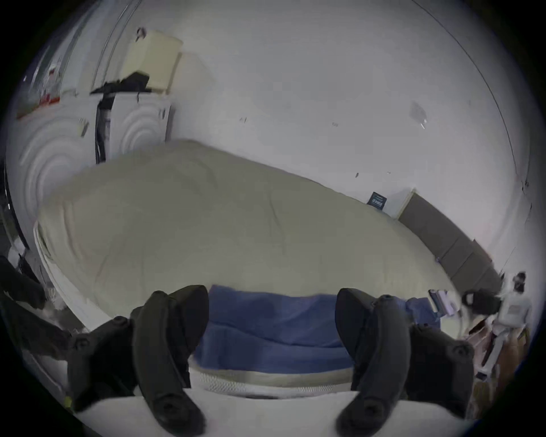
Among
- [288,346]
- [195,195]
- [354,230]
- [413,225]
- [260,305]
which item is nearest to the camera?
[288,346]

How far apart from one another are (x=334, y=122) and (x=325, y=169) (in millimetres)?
364

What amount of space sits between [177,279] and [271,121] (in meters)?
1.115

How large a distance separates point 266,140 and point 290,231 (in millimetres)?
849

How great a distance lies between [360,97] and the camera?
2.738 ft

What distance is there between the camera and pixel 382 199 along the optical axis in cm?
121.6

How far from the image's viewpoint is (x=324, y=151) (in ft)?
3.562

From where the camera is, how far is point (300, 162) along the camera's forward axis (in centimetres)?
114.6

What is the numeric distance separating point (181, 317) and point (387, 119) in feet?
4.847

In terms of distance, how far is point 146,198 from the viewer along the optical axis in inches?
15.25

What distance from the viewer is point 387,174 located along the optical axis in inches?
43.49

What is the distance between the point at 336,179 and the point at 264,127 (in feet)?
2.199

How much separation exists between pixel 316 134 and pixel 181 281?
1.160 meters

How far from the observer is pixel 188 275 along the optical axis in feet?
0.891

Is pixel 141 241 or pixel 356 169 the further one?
pixel 356 169

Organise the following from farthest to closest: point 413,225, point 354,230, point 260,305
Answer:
point 413,225 → point 354,230 → point 260,305

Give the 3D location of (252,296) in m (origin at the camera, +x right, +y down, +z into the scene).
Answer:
(-0.040, 0.148, 0.285)

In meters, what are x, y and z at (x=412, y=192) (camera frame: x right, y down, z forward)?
(1.252, -0.238, 1.090)

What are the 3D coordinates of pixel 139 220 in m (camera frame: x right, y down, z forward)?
(-0.338, 0.005, 0.316)

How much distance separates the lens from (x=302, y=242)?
471 mm

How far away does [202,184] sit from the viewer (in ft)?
1.812

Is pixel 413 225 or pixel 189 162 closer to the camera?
pixel 189 162

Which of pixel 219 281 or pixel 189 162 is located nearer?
pixel 219 281
